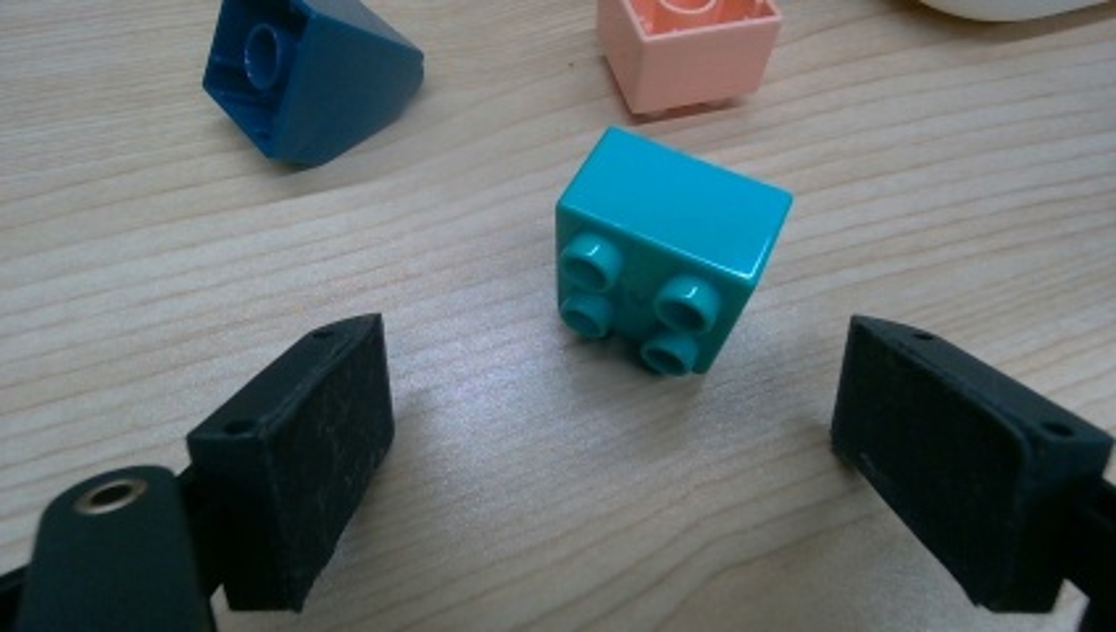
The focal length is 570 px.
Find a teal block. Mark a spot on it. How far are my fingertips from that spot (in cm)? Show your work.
Where the fingertips would meet: at (607, 354), depth: about 11.4 cm
Teal block: at (667, 222), depth: about 8.6 cm
Ahead = object depth - fingertip depth = 8.6 - 11.4 = -2.8 cm
Right of the fingertips: about 0.7 cm
Down from the fingertips: about -2.2 cm
Straight-line distance = sqrt(ahead^2 + right^2 + down^2) = sqrt((-2.8)^2 + 0.7^2 + (-2.2)^2) = 3.6 cm
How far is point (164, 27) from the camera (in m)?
0.156
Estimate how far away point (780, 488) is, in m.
0.098
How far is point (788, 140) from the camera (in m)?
0.137
